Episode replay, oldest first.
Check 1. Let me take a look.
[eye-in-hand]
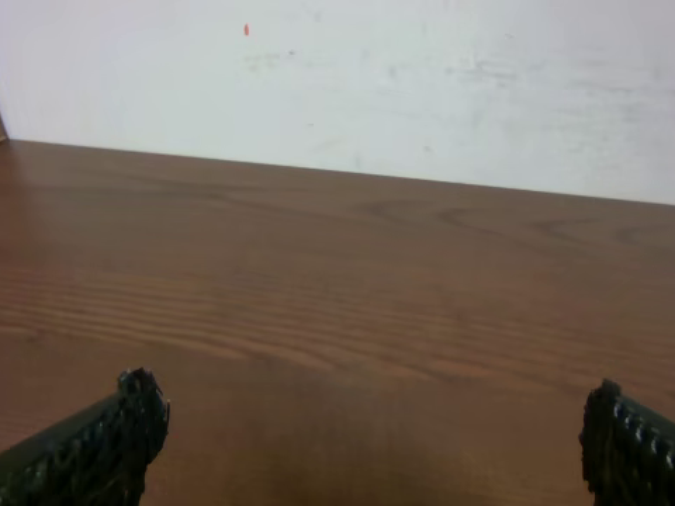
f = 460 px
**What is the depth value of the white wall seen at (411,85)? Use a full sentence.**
The depth of the white wall seen at (411,85) is 54.7 centimetres.

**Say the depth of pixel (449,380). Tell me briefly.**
Looking through the camera, pixel (449,380) is about 31.5 centimetres away.

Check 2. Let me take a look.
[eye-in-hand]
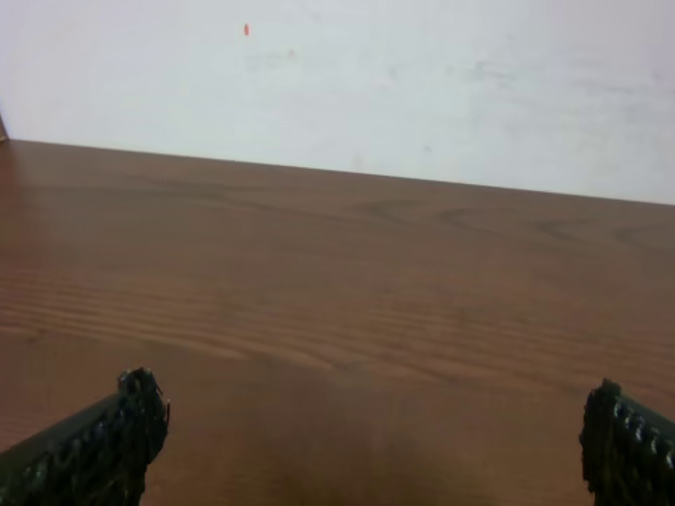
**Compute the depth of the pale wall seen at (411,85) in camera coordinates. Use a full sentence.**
Seen from the camera, the pale wall seen at (411,85) lies at a depth of 54.7 centimetres.

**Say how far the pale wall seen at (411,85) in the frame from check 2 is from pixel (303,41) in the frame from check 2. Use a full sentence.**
Measured in 3D, the distance from the pale wall seen at (411,85) in the frame from check 2 to pixel (303,41) in the frame from check 2 is 13.7 centimetres.

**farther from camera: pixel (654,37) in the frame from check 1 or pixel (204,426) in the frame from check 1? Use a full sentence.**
Between pixel (654,37) in the frame from check 1 and pixel (204,426) in the frame from check 1, the greater distance from the camera belongs to pixel (654,37) in the frame from check 1.

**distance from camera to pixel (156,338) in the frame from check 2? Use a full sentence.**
Looking through the camera, pixel (156,338) in the frame from check 2 is about 34.5 centimetres away.

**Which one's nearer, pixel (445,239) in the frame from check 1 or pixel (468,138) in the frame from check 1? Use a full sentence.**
Pixel (445,239) in the frame from check 1 and pixel (468,138) in the frame from check 1 differ in depth, and the closer of them is pixel (445,239) in the frame from check 1.

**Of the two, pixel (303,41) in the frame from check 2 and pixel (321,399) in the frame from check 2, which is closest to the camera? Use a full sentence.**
Measured from the camera, the closer of pixel (303,41) in the frame from check 2 and pixel (321,399) in the frame from check 2 is pixel (321,399) in the frame from check 2.

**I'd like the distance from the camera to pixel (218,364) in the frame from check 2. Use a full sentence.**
The depth of pixel (218,364) in the frame from check 2 is 32.3 centimetres.

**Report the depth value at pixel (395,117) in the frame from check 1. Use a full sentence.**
In camera coordinates, pixel (395,117) in the frame from check 1 has a depth of 57.0 centimetres.

